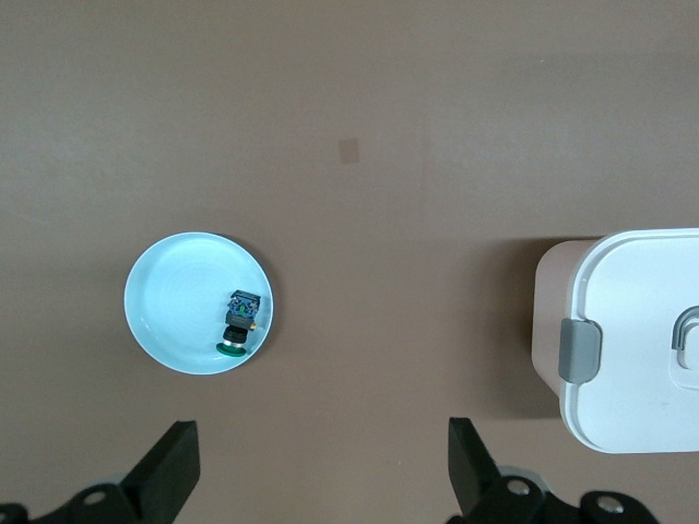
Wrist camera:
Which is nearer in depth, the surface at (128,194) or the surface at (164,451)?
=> In the comparison between the surface at (128,194) and the surface at (164,451), the closer to the camera is the surface at (164,451).
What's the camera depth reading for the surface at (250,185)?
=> From where the picture was taken, the surface at (250,185) is about 52.6 cm away.
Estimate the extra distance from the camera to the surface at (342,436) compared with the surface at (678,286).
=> The additional distance from the camera to the surface at (342,436), beyond the surface at (678,286), is 17.6 cm.
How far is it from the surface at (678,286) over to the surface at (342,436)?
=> The real-world distance between the surface at (678,286) and the surface at (342,436) is approximately 43.2 cm.
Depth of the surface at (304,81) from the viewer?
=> The z-distance from the camera to the surface at (304,81) is 51.0 cm.
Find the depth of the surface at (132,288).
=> The distance from the camera to the surface at (132,288) is 53.0 cm.
